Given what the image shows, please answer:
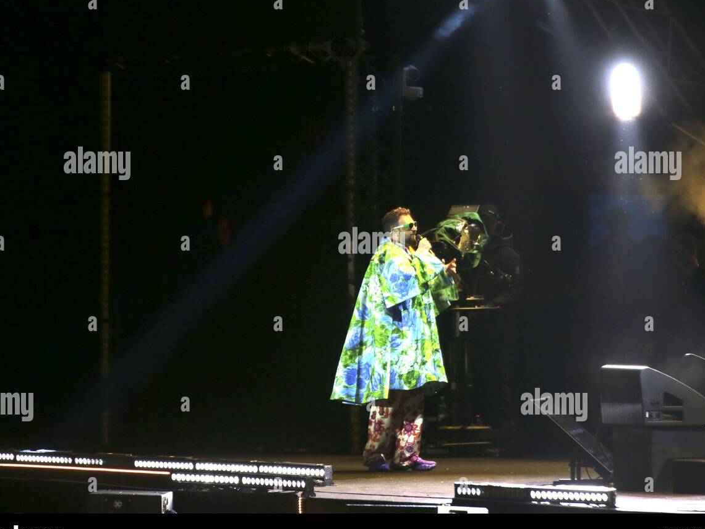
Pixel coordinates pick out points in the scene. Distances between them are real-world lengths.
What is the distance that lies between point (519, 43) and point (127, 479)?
11.5 metres

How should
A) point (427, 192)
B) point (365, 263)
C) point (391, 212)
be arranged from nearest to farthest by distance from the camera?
point (391, 212) < point (365, 263) < point (427, 192)

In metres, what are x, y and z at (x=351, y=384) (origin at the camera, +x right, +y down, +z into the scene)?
(-0.01, 0.80, 14.26)

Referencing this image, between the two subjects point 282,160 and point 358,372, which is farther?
point 282,160

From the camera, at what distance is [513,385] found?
1855 cm

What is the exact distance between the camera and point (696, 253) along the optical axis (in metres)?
21.2

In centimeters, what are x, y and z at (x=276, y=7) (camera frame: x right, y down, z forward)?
(-59, -199, 1662)

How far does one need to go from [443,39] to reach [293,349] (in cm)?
476

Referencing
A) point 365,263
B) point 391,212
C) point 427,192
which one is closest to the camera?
point 391,212

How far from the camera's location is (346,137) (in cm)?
1650

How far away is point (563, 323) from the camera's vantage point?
69.8 ft

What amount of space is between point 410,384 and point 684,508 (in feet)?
13.2

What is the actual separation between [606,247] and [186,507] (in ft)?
37.4

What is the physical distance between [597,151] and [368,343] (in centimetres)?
928

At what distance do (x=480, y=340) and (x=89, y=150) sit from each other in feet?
11.7

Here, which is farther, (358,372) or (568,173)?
(568,173)

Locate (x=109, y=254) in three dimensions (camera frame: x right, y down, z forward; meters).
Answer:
(-1.96, -0.08, 17.35)

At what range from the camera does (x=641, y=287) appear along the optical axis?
1882 cm

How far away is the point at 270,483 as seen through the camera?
36.1 feet

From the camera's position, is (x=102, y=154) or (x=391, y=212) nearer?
(x=391, y=212)

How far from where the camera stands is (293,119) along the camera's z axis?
17.5m

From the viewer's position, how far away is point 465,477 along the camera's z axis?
43.8 ft

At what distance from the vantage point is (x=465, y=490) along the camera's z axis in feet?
33.1
